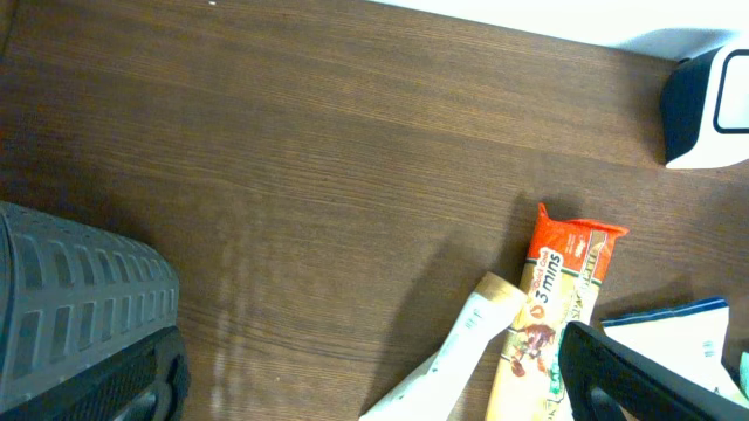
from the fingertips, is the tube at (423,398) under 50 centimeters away yes
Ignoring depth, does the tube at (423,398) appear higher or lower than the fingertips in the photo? lower
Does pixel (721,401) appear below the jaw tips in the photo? yes
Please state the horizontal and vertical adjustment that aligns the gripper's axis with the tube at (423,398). right 4.7 centimeters, down 26.1 centimeters
